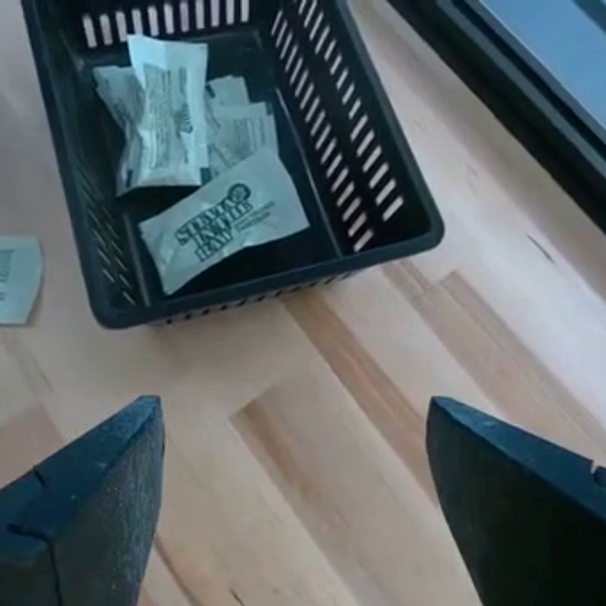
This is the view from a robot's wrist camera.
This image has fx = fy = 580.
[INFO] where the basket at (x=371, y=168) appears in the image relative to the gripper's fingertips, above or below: Above.
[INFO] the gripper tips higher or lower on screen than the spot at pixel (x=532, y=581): Higher.
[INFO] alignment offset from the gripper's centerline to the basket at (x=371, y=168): 1.3 in to the right; 1.3 in up.
